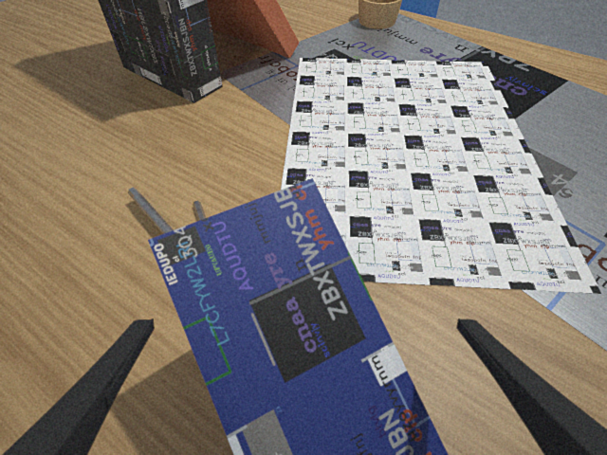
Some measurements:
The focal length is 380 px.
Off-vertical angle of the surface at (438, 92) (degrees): 90 degrees
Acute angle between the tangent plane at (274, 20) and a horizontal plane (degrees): 89 degrees
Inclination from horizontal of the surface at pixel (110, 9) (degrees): 90 degrees
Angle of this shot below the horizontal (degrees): 50 degrees
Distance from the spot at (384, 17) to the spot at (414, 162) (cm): 25.9 cm
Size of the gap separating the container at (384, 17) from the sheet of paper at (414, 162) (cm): 8.1 cm
